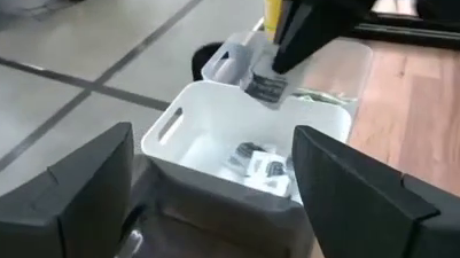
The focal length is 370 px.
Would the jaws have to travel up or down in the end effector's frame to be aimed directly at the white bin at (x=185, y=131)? down
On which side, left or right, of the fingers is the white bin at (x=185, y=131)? left
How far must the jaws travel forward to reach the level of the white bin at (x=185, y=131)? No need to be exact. 32 cm
